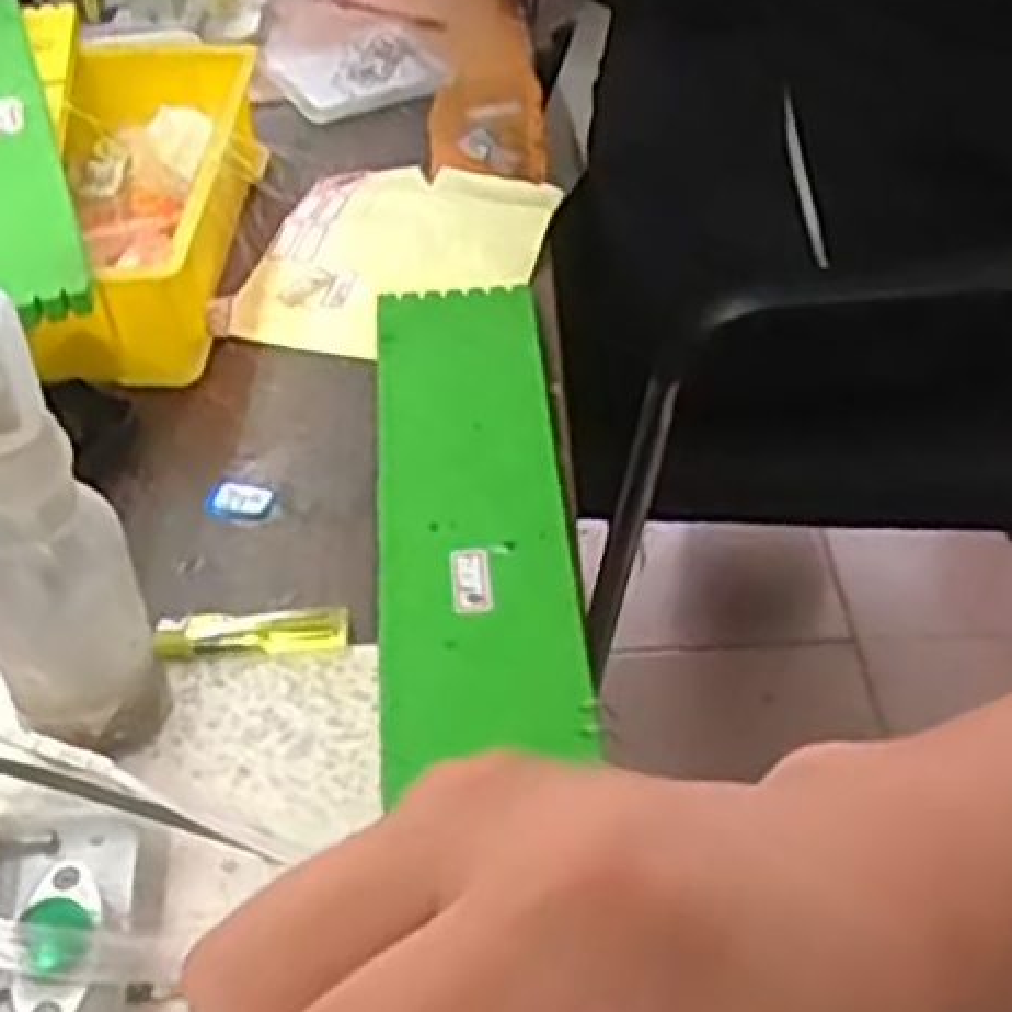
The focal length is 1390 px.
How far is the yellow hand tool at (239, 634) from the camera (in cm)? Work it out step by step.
Opposite edges: (154, 639), (350, 628)
Actual size parallel to the image plane ≈ 7.9 cm
Apparent size = sqrt((350 - 154)^2 + (639 - 628)^2) = 196 px
Distance = focal length * actual size / apparent size = 1390 * 7.9 / 196 = 56.0 cm
